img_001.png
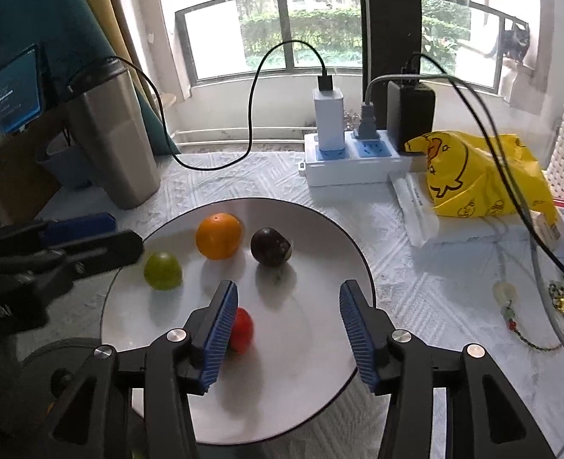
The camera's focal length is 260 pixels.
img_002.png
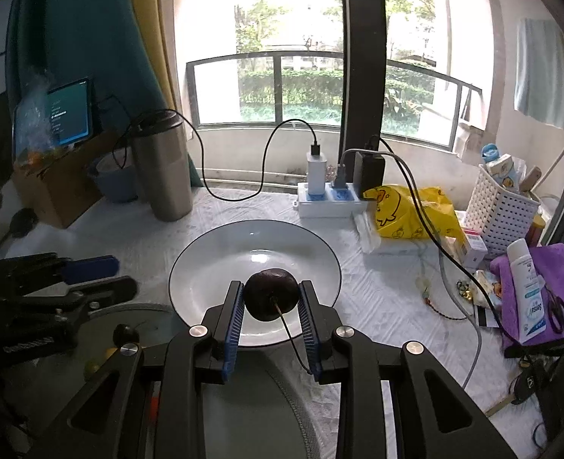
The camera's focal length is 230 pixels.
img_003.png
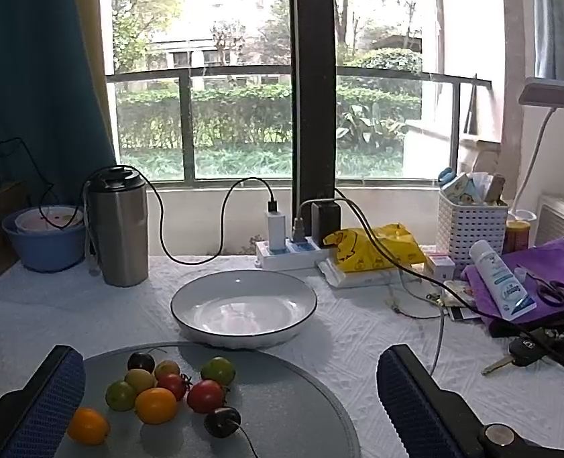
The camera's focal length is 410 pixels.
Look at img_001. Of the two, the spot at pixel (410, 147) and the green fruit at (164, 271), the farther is the spot at pixel (410, 147).
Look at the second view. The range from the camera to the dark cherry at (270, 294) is 111 millimeters.
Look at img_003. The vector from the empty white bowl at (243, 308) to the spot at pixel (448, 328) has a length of 263 millimeters.
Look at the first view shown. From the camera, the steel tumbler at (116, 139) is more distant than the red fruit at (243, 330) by 77 millimeters.
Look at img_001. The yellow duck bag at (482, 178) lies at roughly 142 millimeters from the camera.
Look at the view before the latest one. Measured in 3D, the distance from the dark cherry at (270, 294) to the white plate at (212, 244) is 189 millimeters.
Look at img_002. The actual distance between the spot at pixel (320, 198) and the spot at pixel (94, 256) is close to 367 millimeters.
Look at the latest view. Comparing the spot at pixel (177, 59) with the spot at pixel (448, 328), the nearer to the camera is the spot at pixel (448, 328).
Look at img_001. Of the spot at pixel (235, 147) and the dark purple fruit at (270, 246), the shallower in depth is the dark purple fruit at (270, 246).
